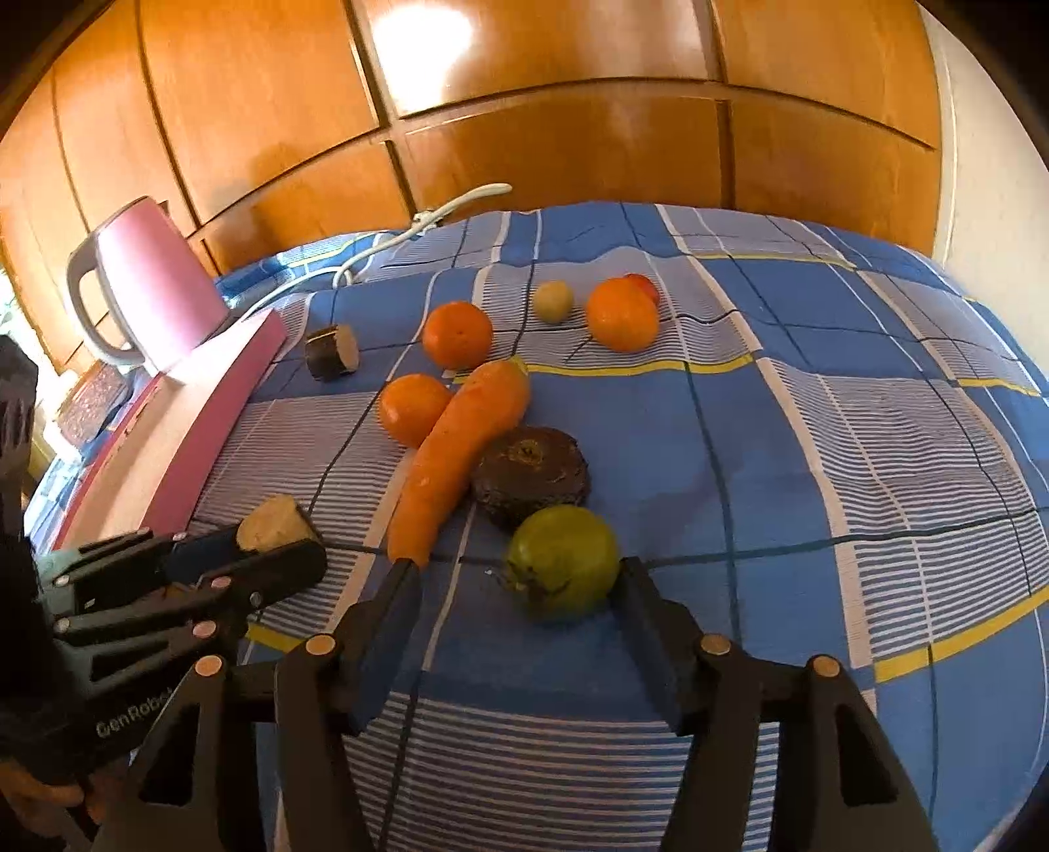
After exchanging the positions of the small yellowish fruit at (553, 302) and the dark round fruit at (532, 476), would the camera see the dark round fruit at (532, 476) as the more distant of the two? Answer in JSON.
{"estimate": "yes"}
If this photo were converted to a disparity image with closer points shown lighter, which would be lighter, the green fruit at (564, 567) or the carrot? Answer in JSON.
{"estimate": "the green fruit"}
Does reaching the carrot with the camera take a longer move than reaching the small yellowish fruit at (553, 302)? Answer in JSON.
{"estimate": "no"}
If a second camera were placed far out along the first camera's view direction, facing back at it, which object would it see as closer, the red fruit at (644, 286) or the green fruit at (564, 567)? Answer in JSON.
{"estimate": "the red fruit"}
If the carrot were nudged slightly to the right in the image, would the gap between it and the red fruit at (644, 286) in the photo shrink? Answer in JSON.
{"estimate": "yes"}
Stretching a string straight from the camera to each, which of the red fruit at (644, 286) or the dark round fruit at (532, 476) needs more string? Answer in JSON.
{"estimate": "the red fruit"}
